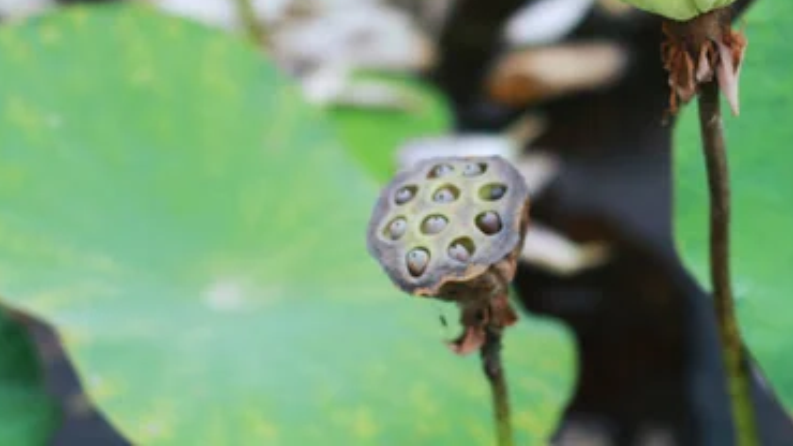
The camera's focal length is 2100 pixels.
true width of the brown dried seed pod at (x=451, y=226): 6 cm.
the brown dried seed pod at (x=451, y=226) camera distance: 78 cm.
